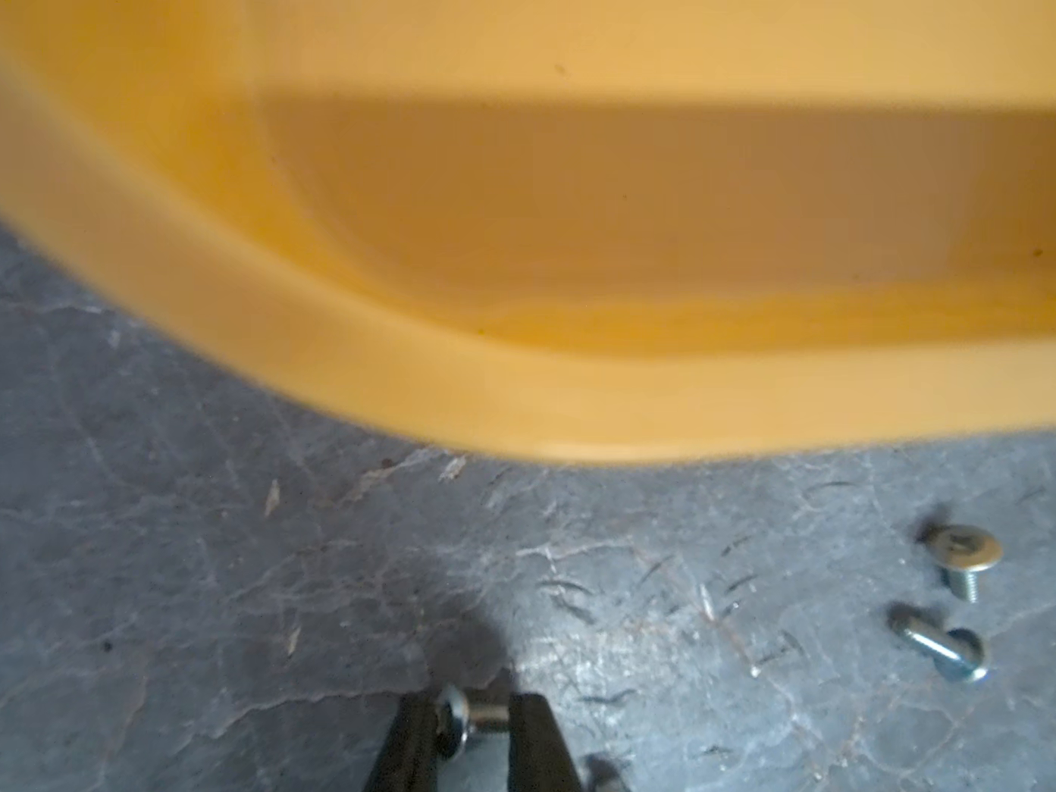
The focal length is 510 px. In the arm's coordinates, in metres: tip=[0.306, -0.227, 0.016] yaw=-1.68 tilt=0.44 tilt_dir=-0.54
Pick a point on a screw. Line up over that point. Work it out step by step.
Screw: pixel (963, 547)
Going straight down, the gripper lands at: (465, 722)
Error right in the image: about 0.107 m
Error up in the image: about 0.028 m
Image right, in the arm's axes = (cos(yaw), sin(yaw)) = (cos(-1.68), sin(-1.68)) = (-0.109, -0.994)
Image up, in the arm's axes = (-sin(yaw), cos(yaw)) = (0.994, -0.109)
Move = error right * image right + error up * image up = 0.107 * (-0.109, -0.994) + 0.028 * (0.994, -0.109) = (0.016, -0.109) m
New position = tip + move = (0.306, -0.227) + (0.016, -0.109) = (0.322, -0.336) m
Length of the move = sqrt(0.016^2 + (-0.109)^2) = 0.110 m
Lined up to begin with (within 0.02 m)? 0.110 >= 0.02, so no
